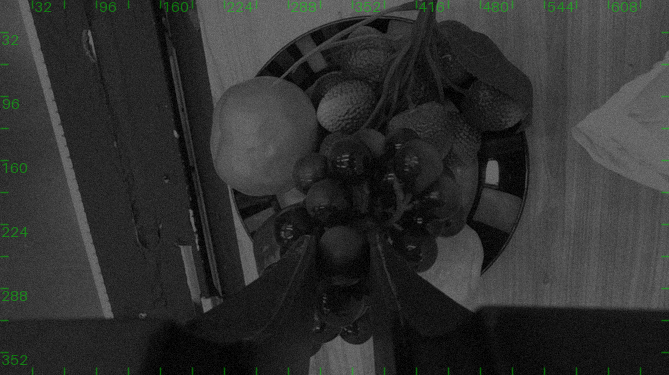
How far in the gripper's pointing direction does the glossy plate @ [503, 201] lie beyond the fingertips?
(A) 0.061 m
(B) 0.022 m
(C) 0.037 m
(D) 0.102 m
(D) 0.102 m
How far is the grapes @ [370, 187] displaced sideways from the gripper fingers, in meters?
Right by 0.012 m.
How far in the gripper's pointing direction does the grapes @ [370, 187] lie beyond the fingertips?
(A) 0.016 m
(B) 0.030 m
(B) 0.030 m
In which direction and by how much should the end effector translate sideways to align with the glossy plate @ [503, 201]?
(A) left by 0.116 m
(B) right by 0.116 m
(B) right by 0.116 m
